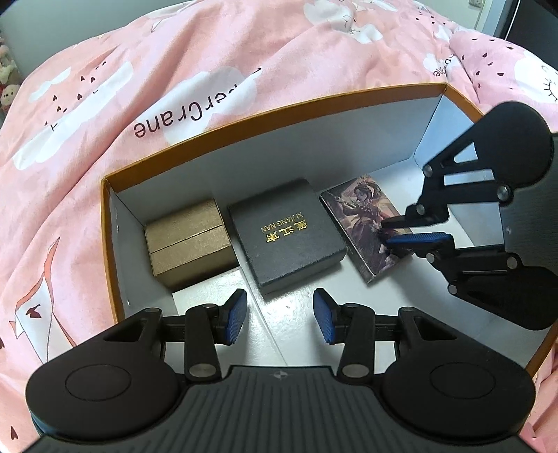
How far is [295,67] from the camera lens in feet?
0.85

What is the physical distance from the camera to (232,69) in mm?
255

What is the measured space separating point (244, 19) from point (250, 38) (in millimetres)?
48

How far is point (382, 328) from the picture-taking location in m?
0.09

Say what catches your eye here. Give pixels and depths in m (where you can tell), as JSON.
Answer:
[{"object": "pink bedspread", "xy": [174, 87]}, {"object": "black box", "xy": [286, 237], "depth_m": 0.185}, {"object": "gold box", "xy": [188, 240], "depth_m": 0.176}, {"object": "picture card box", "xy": [363, 227], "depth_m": 0.200}, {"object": "big orange-rimmed box", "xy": [246, 122]}]

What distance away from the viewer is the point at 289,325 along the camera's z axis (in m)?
0.19

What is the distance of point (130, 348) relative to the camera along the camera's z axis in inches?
2.43

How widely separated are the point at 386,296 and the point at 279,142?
5.80 inches

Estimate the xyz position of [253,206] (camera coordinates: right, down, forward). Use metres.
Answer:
(-0.021, -0.021, 0.203)

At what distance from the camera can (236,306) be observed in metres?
0.13

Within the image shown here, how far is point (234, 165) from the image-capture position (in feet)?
0.59

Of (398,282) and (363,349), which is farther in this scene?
(398,282)

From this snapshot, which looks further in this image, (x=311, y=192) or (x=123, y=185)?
(x=311, y=192)

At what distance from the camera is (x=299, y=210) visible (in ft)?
0.65

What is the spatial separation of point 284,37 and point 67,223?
0.34 metres

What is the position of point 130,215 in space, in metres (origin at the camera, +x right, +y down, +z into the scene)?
(-0.106, -0.013, 0.163)

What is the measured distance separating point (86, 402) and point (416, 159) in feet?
1.02

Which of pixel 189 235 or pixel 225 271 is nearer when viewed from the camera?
pixel 189 235
